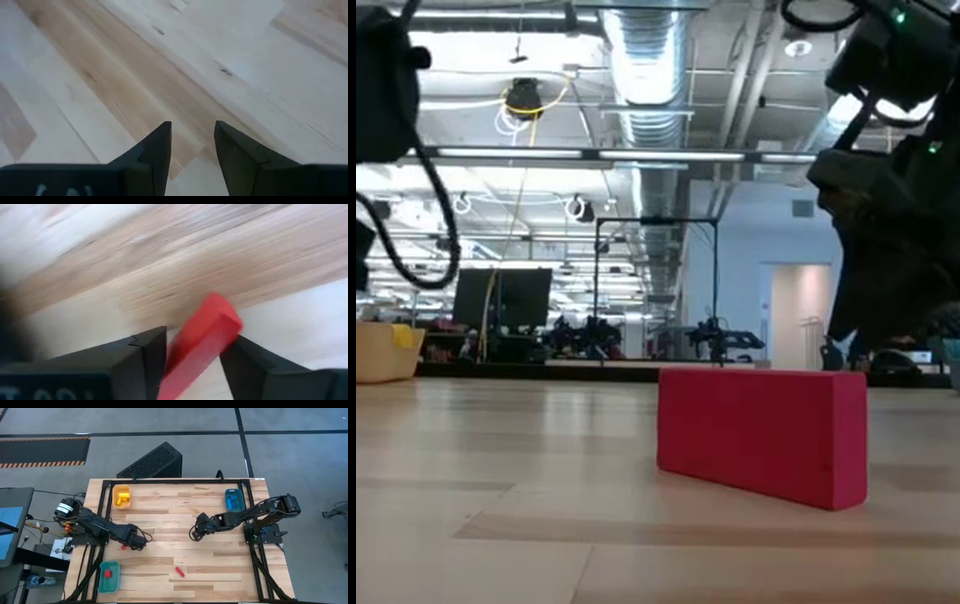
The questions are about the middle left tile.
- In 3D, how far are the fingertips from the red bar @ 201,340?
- Roughly 2.9 centimetres
